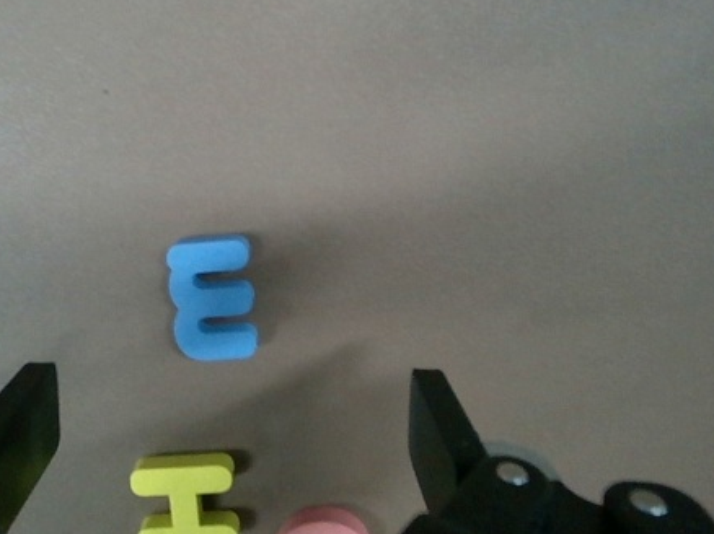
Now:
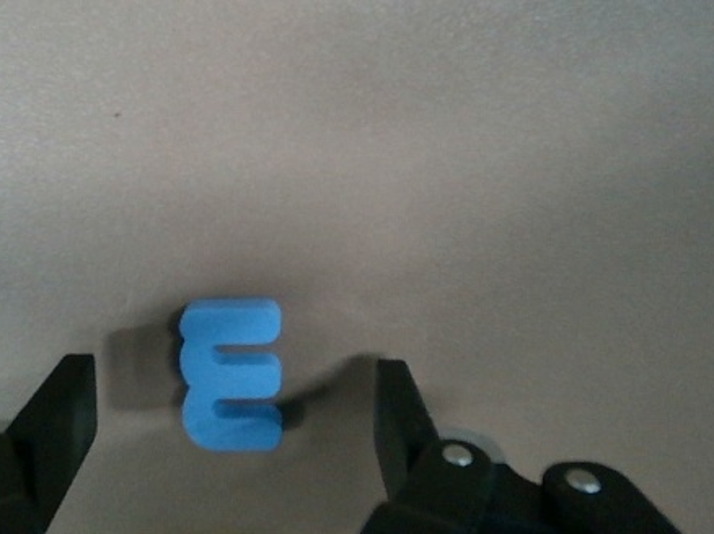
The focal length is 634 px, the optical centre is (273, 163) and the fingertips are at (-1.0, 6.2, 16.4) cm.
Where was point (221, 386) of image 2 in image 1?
[204, 307]
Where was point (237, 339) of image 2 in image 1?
[216, 268]
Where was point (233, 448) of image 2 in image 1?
[216, 357]
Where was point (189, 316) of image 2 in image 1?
[176, 251]
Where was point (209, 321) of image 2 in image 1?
[192, 254]
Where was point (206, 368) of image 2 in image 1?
[190, 293]
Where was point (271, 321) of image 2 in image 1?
[242, 251]
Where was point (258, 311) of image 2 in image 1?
[230, 243]
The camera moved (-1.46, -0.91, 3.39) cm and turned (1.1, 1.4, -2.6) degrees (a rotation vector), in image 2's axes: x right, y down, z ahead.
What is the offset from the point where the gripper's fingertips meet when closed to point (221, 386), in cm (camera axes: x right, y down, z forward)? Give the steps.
Same point in image 1: (204, 307)
Lens distortion: small
Without the rotation = (204, 307) rotated by (-1.1, -1.4, 2.6) degrees = (181, 317)
Disparity in y = 317 - 386 = -69 px
Pixels from centre = 317 - 163 = 154 px
Depth = (focal length * move down - pixels from centre * move ahead) / disparity = (634 * (-0.91) - 154 * 3.39) / (-69) = (-576.94 - 522.06) / (-69) = -1099 / (-69) = 15.9 cm
Right of the camera = (x - centre x) * depth / focal length = (221 - 273) * 15.9 / 634 = -1.3 cm
Down from the camera = (y - centre y) * depth / focal length = (386 - 163) * 15.9 / 634 = 5.6 cm
From the fingertips = (right, down, depth) - fingertips = (-1.3, 5.6, 15.9) - (-1.0, 6.2, 16.4) = (-0.3, -0.6, -0.5) cm
Would closing now pinch that exact spot? yes
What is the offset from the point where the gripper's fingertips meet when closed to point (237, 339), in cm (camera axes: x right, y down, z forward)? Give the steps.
Same point in image 1: (216, 268)
Lens distortion: small
Without the rotation = (216, 268) rotated by (-1.1, -1.4, 2.6) degrees = (195, 278)
Disparity in y = 278 - 339 = -61 px
Pixels from centre = 278 - 163 = 115 px
Depth = (focal length * move down - pixels from centre * move ahead) / disparity = (634 * (-0.91) - 115 * 3.39) / (-61) = (-576.94 - 389.85) / (-61) = -966.79 / (-61) = 15.8 cm
Right of the camera = (x - centre x) * depth / focal length = (237 - 273) * 15.8 / 634 = -0.9 cm
Down from the camera = (y - centre y) * depth / focal length = (339 - 163) * 15.8 / 634 = 4.4 cm
From the fingertips = (right, down, depth) - fingertips = (-0.9, 4.4, 15.8) - (-1.0, 6.2, 16.4) = (0.1, -1.8, -0.6) cm
Would closing now pinch that exact spot? no
